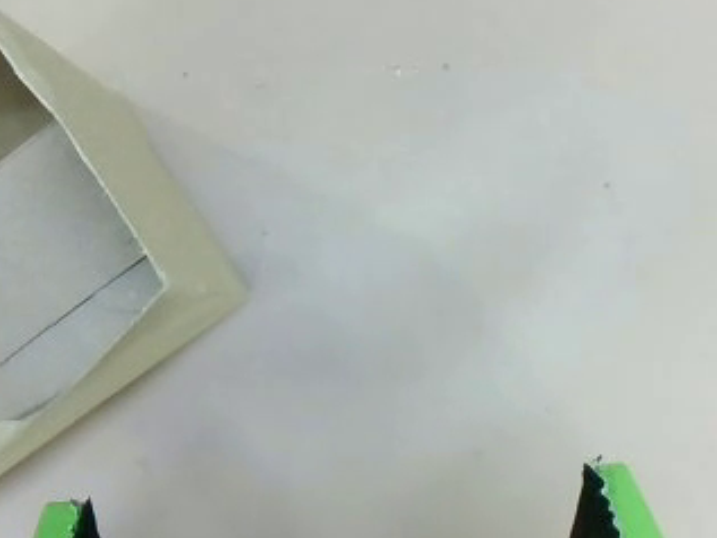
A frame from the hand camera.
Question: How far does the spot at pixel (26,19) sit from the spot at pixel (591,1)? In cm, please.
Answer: Around 19 cm

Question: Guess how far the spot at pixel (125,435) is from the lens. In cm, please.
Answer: Around 24 cm

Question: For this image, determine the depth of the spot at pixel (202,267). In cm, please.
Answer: Around 20 cm

